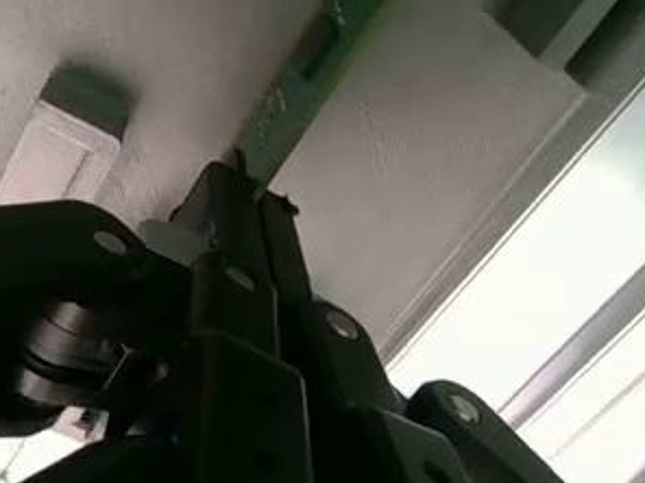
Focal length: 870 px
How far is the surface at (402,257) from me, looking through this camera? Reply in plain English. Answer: The surface at (402,257) is at a depth of 18.8 cm.
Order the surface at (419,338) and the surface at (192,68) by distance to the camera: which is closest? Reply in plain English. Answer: Comparing how far the surface at (419,338) and the surface at (192,68) are from the camera, the nearer is the surface at (192,68).
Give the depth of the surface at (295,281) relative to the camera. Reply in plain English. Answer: The camera sees the surface at (295,281) at a depth of 14.0 cm.
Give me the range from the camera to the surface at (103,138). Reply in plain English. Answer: The picture puts the surface at (103,138) at a depth of 15.5 cm.
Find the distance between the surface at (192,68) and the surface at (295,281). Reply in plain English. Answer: The surface at (192,68) and the surface at (295,281) sit about 4.9 cm from each other.
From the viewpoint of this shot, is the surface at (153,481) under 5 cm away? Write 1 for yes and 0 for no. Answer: 0
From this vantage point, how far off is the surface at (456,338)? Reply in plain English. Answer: The depth of the surface at (456,338) is 20.8 cm.
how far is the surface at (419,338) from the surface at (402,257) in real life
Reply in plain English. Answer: The Euclidean distance from the surface at (402,257) to the surface at (419,338) measures 2.8 cm.
